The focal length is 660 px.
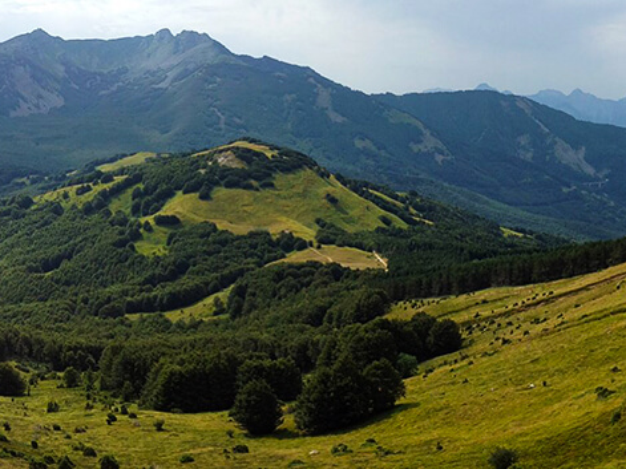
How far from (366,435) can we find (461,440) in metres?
16.0

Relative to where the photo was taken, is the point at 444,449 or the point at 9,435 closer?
the point at 444,449

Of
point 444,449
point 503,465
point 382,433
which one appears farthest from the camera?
point 382,433

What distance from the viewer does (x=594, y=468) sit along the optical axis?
40.1 meters

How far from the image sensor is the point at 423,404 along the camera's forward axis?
7462cm

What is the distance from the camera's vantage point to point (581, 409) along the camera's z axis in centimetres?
5059

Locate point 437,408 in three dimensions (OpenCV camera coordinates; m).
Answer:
(12.75, 18.10, 70.17)

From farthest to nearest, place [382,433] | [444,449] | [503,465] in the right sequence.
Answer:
1. [382,433]
2. [444,449]
3. [503,465]

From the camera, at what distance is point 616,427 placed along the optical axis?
4405 centimetres

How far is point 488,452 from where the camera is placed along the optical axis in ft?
161

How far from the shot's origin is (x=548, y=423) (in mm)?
51334

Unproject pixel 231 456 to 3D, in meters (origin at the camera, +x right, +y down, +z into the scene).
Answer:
(-8.78, 23.52, 69.50)

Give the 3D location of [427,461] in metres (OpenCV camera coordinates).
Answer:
(8.73, 17.71, 52.51)

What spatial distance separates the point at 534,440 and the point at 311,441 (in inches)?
1269

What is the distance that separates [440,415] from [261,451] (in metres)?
19.9

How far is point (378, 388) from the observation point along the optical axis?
7979 cm

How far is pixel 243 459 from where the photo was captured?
68186mm

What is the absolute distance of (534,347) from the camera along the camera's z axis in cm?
8093

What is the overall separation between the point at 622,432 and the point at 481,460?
9605mm

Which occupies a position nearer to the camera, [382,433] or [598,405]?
[598,405]

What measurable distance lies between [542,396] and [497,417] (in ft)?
15.3

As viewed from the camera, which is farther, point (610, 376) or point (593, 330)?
point (593, 330)

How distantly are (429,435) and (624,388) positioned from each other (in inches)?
690
